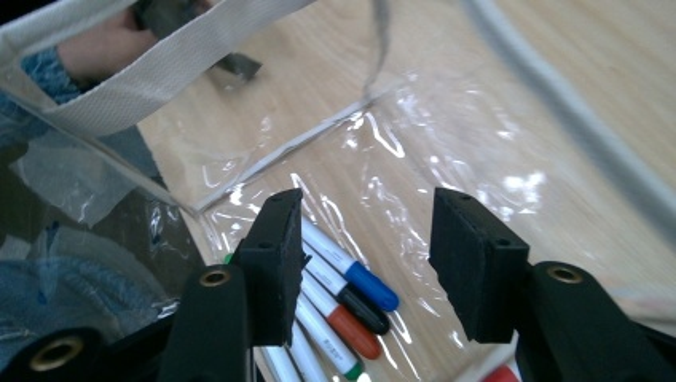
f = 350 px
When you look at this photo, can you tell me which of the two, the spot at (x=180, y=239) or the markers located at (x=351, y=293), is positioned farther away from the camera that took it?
The spot at (x=180, y=239).
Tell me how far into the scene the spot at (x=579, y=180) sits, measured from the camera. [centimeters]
29.6 cm.
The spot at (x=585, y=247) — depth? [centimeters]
27.8 cm.
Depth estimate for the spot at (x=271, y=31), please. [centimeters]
38.4 cm.
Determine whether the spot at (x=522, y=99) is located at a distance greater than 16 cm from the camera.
Yes.
